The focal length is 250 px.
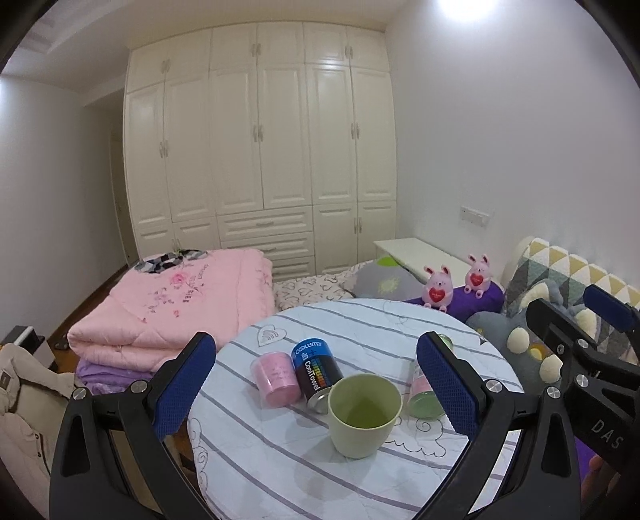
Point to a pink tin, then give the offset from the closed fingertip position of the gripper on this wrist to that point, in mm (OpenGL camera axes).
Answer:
(276,380), offset (-54, -133, -192)

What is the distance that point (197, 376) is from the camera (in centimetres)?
8.6

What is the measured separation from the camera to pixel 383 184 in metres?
2.102

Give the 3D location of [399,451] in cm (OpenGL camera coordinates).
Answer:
(11.2, -24.6, -23.9)

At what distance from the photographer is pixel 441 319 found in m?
0.507

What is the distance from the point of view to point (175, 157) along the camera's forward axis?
5.394 ft

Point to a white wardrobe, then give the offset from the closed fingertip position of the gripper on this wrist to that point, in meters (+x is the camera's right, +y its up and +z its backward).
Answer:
(260, 140), offset (-0.427, 1.012, -1.633)

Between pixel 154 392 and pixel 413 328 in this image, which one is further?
pixel 413 328

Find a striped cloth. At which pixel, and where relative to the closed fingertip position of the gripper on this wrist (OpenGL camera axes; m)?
[360, 328], offset (0.099, -0.104, -0.377)

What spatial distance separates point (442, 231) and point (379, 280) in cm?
68.8

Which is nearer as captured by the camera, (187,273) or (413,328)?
(413,328)

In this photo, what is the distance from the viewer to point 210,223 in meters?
1.900

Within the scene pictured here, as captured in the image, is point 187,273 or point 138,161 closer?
point 187,273

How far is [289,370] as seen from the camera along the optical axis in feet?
1.133

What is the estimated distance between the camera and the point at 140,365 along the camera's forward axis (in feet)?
2.376

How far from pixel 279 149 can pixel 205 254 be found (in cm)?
102.4

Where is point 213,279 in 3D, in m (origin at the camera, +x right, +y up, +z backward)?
(-0.501, -0.081, -1.150)

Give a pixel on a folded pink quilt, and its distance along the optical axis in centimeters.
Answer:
(180, 304), 92.5 centimeters

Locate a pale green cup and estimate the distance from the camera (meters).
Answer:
(365, 414), 0.279 meters

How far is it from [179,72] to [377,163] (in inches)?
76.57

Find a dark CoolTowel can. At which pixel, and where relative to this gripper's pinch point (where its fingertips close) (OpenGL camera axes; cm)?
(316,370), offset (0.4, -11.8, -19.9)

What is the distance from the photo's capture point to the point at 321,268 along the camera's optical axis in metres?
2.245

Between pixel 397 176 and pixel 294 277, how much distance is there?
1.325 m
